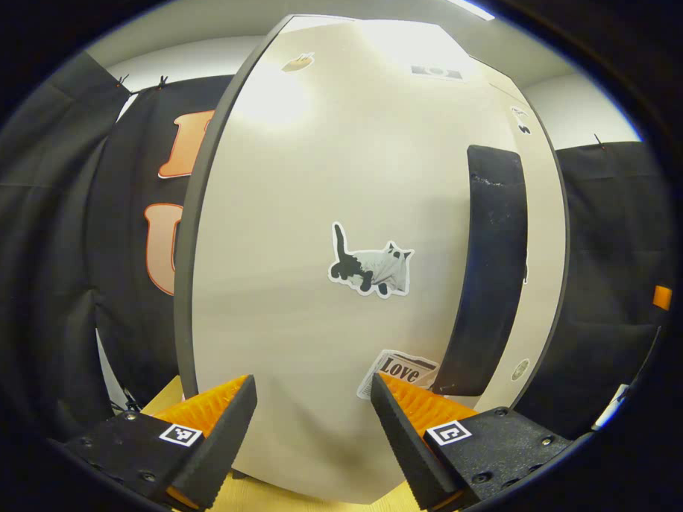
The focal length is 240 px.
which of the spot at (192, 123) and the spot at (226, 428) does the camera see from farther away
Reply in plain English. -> Given the spot at (192, 123) and the spot at (226, 428), the farther one from the lens is the spot at (192, 123).
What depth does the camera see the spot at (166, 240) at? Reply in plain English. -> The photo places the spot at (166, 240) at a depth of 0.577 metres.
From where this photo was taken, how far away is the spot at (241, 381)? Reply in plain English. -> The distance between the camera and the spot at (241, 381) comes out to 0.119 metres.
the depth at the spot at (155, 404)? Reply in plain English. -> The spot at (155, 404) has a depth from the camera of 0.417 metres.
